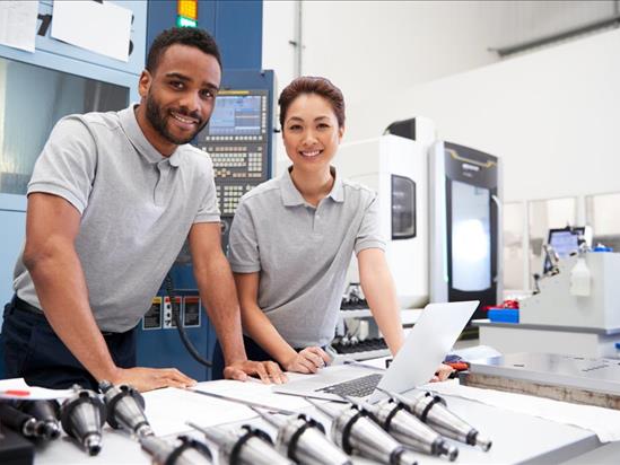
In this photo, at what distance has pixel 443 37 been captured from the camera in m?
6.67

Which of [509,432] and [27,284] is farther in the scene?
[27,284]

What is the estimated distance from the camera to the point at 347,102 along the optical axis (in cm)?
600

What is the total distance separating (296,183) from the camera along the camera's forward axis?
5.34ft

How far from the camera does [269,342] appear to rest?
1466 mm

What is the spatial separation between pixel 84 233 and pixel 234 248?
0.41m

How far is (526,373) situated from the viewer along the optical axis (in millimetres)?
1130

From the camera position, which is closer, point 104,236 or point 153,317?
point 104,236

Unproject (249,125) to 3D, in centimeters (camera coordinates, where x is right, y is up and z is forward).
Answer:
(-23, 40, 213)

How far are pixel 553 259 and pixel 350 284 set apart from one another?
3.14 ft

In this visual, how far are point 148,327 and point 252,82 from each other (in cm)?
97

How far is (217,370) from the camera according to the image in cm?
169

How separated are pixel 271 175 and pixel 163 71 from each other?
2.70 feet

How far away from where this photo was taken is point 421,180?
3.16 metres

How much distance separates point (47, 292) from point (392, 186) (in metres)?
2.10

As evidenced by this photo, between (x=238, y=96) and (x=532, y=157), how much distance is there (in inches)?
150

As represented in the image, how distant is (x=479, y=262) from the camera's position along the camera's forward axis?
3415 millimetres

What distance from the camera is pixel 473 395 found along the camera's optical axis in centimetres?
111

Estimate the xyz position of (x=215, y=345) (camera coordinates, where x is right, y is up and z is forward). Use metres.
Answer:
(-0.32, -0.38, 1.93)

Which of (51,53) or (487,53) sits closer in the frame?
(51,53)

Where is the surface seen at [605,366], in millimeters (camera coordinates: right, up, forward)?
(635, -287, 1225)

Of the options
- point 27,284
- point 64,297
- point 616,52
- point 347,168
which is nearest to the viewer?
point 64,297

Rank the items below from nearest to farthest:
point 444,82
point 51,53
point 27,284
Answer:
point 27,284 → point 51,53 → point 444,82
